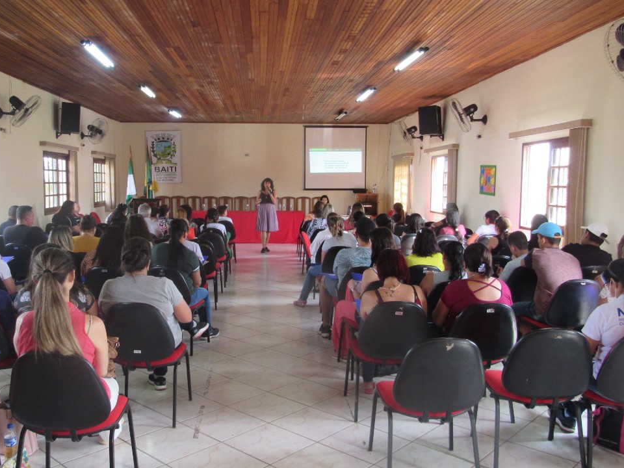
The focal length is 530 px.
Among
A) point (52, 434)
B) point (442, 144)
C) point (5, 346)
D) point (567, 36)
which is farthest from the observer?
point (442, 144)

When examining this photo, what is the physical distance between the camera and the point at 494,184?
332 inches

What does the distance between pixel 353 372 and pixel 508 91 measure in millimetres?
5484

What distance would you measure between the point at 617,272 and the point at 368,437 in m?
1.64

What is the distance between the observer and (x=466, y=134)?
9.52 m

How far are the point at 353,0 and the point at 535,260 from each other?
8.45 ft

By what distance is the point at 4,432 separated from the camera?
268 centimetres

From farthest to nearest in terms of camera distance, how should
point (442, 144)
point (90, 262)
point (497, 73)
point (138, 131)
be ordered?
point (138, 131) > point (442, 144) > point (497, 73) > point (90, 262)

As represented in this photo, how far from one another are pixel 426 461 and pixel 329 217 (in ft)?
11.3

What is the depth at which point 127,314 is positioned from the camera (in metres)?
3.03

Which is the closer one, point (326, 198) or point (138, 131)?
point (326, 198)

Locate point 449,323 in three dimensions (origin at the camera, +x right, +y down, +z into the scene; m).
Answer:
(0.87, 0.57, 3.43)

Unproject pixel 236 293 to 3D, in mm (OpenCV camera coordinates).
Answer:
(-1026, 803, 7094)

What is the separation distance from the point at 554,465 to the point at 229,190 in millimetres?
12554

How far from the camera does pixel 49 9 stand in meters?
4.55

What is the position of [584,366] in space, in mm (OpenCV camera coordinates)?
(1348, 659, 2750)

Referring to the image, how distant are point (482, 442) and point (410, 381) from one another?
993 mm

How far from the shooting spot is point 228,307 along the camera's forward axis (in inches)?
249

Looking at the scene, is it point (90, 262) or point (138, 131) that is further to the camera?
point (138, 131)

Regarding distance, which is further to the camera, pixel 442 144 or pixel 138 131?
pixel 138 131

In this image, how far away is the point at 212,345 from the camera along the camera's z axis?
16.0ft

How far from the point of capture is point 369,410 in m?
3.59

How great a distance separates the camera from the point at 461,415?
3.59m
